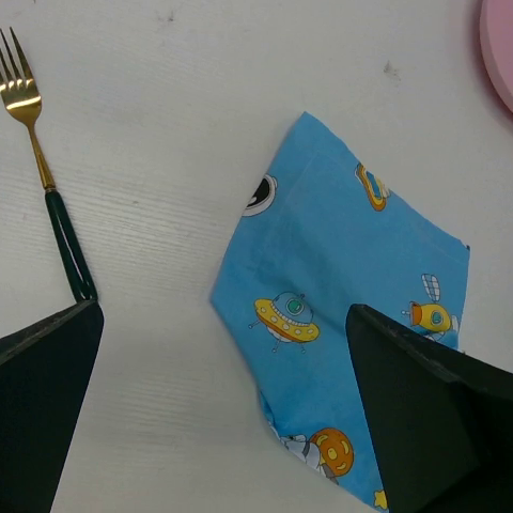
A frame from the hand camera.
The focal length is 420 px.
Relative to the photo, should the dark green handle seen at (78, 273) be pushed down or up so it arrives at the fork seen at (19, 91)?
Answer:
up
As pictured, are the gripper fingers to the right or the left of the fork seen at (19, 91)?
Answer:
right
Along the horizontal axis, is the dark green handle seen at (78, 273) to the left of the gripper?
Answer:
yes
